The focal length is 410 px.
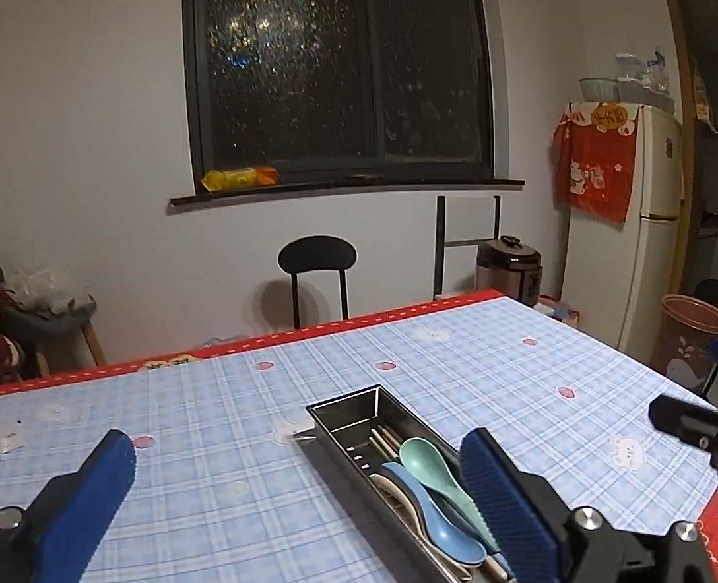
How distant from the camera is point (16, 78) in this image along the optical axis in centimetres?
81.3

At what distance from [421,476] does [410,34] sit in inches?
69.87

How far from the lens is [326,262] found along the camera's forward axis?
1286 millimetres

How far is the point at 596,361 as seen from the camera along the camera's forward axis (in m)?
0.591

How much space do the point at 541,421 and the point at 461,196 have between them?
1.406 m

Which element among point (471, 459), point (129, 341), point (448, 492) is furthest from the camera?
point (129, 341)

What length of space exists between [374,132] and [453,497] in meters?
1.519

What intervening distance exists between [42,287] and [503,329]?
1124 mm

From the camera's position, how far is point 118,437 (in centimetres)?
8.9

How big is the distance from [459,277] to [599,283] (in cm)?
75.0

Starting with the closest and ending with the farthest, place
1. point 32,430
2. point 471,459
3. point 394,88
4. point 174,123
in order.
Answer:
point 471,459, point 32,430, point 174,123, point 394,88

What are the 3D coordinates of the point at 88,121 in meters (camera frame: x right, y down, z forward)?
(-0.821, -0.562, 0.992)

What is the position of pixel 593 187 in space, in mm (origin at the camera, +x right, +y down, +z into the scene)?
(1158, -516, 1705)

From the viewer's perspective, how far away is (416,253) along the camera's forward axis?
1694mm

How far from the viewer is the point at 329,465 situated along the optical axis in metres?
0.395

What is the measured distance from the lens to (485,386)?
21.24 inches

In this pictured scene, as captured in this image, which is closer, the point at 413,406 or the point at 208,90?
the point at 413,406

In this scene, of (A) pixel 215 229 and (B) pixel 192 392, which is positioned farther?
(A) pixel 215 229

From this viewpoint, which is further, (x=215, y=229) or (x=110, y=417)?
(x=215, y=229)

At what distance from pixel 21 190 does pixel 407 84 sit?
1.551 meters

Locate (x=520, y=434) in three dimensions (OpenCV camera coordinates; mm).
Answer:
(198, 164, 438)

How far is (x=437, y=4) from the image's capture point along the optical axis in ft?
5.073

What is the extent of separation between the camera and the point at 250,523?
0.314 meters
